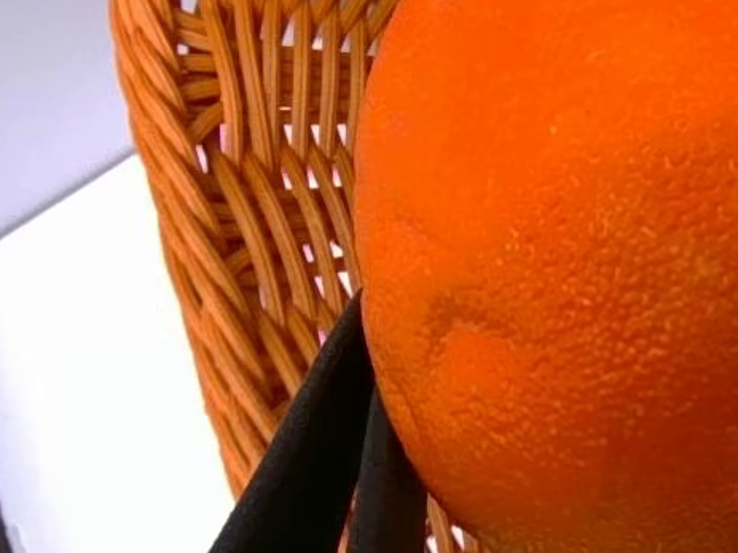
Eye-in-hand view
(1) Tell me the distance from the viewpoint to the point at <80, 462>. (in inches) Roughly is fine. Just the number.
Solution: 14
(2) Is the gap between the camera and the point at <649, 356> smaller than 1.4 in? (yes/no)
Solution: No
(3) which is nearer, the point at <195, 107> or the point at <91, 252>
Solution: point at <195, 107>
(4) What is the distance between the camera and the point at <509, 523>, in inches? Roughly is fine. Just the number.
Solution: 3
(5) If I'm looking through this camera, how far away is the point at <185, 456>, in inches? Roughly is fine. Just the number.
Solution: 13
